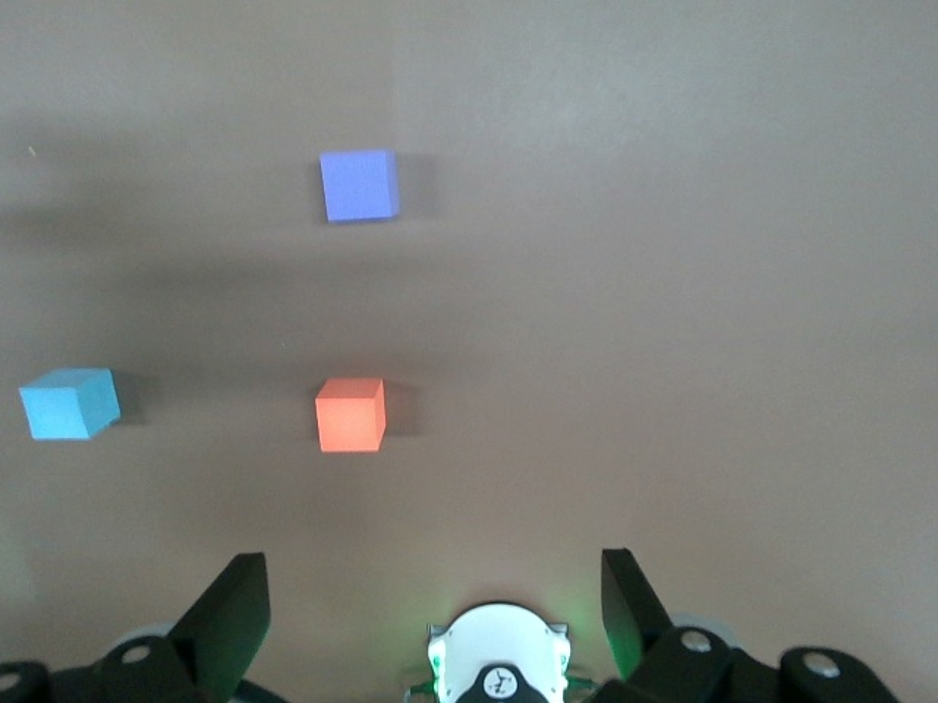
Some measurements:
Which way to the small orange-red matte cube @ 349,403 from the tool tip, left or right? left
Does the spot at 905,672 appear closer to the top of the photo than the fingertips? no
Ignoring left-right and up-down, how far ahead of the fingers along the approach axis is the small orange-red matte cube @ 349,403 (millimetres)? 419mm
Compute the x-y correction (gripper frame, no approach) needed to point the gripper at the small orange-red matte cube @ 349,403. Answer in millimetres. left by 112mm, then down by 40mm
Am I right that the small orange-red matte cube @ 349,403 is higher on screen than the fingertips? yes
